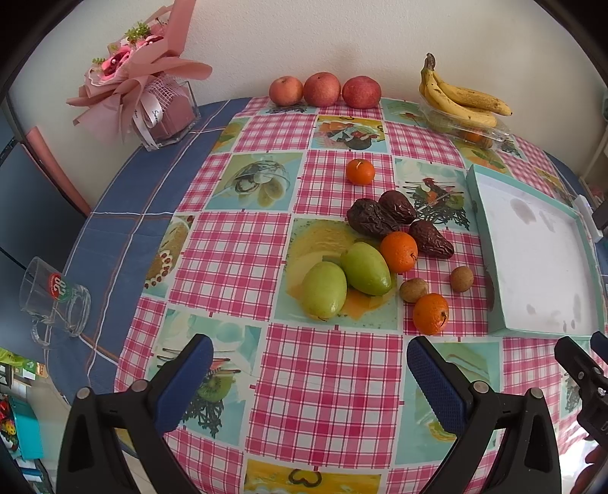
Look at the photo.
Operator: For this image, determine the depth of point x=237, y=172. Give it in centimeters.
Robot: 30 centimeters, roughly.
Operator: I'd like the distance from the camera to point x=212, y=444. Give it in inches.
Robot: I'd say 6 inches.
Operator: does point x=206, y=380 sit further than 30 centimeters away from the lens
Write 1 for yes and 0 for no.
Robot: 0
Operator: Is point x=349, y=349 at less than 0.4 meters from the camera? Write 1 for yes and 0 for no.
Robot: 1
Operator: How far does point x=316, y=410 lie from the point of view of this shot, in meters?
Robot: 0.16 meters from the camera.
